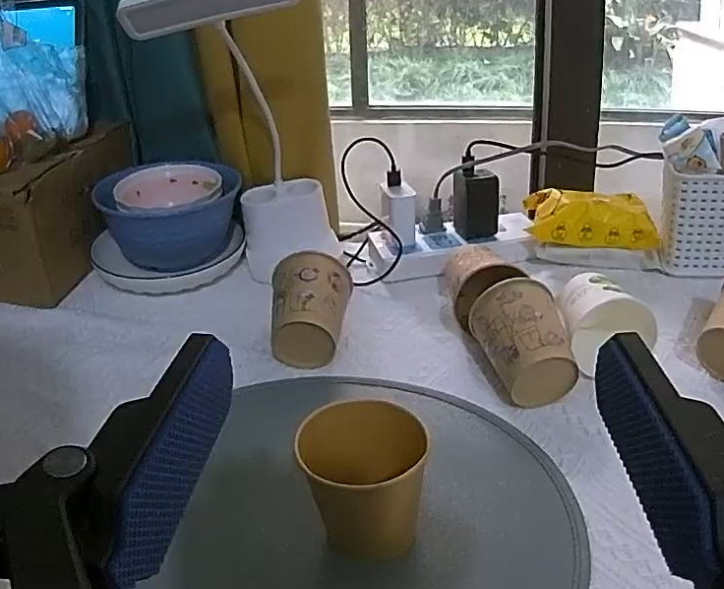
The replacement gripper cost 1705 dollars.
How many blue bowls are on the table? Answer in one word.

One

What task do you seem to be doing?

I seem to be getting ready to pick up or stack the paper cups on the table.

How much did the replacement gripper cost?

The replacement gripper cost 1705 dollars.

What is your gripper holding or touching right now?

My gripper is open and isn't holding or touching anything.

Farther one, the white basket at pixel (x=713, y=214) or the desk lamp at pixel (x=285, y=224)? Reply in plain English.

Ranking the white basket at pixel (x=713, y=214) and the desk lamp at pixel (x=285, y=224) by depth, the farther comes out as the desk lamp.

